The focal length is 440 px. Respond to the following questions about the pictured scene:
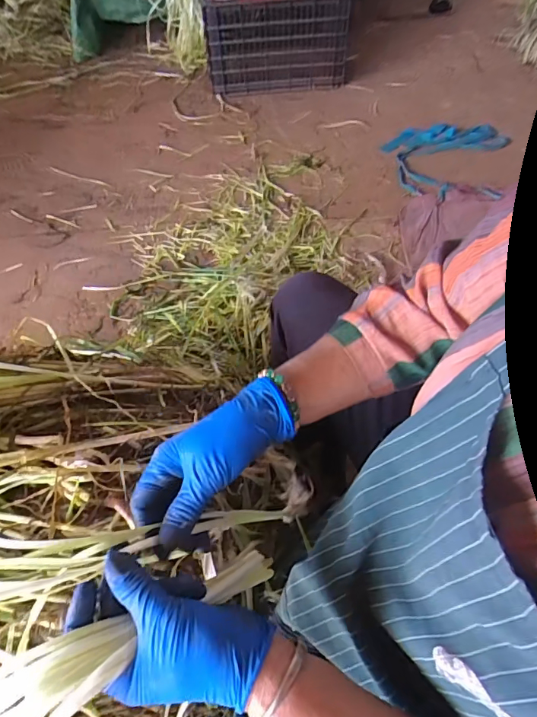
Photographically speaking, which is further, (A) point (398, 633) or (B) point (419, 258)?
(B) point (419, 258)

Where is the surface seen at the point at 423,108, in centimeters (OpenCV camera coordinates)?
(52.9, -85.3, 151.4)

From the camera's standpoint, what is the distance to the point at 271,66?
1.556 m

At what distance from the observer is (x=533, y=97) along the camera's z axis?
4.834ft

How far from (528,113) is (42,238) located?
4.953ft

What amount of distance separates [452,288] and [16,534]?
0.413 metres

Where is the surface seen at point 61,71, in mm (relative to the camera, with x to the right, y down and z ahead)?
(-787, -1094, 1689)

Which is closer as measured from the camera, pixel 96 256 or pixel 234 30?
pixel 96 256

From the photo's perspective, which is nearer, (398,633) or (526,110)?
(398,633)

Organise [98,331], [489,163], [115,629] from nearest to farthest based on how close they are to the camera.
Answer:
1. [115,629]
2. [98,331]
3. [489,163]

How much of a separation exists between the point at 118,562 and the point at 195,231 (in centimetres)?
105.2

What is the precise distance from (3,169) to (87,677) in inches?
59.78

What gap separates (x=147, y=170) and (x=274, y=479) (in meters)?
1.141

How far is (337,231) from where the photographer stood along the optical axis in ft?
3.879

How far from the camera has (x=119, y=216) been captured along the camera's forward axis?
1.248 m

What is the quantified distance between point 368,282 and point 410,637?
2.896ft

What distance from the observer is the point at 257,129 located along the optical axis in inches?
58.41

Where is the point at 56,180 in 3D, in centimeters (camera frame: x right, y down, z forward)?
(-63.9, -53.8, 133.6)

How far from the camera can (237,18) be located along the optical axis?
1461 millimetres

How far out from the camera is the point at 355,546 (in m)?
0.324

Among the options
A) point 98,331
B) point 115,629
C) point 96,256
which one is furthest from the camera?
point 96,256

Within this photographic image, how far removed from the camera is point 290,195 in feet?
4.200

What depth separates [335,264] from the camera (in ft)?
3.632
